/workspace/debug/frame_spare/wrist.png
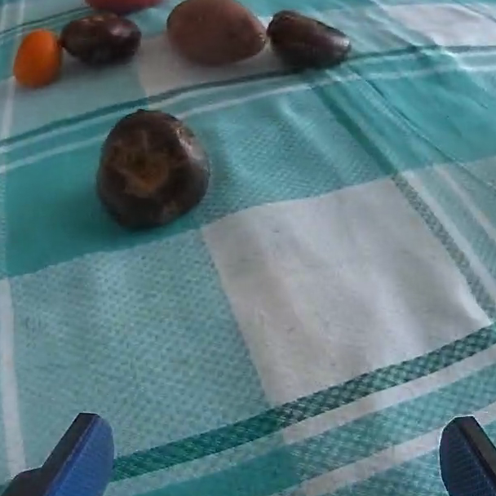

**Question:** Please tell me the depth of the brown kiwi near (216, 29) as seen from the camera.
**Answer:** 0.229 m

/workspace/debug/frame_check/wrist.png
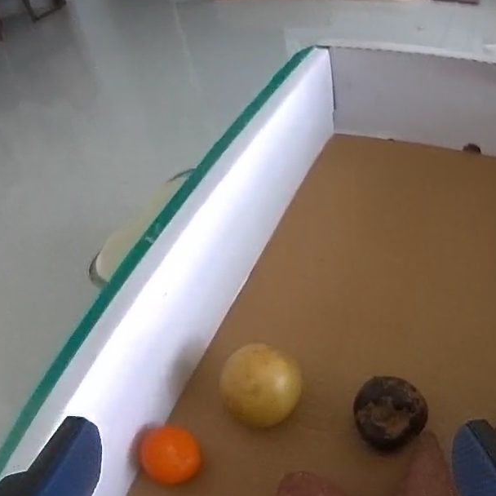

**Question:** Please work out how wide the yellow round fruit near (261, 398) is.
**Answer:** 0.047 m

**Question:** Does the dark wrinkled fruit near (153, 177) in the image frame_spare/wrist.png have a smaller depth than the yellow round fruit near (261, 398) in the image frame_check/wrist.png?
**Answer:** yep

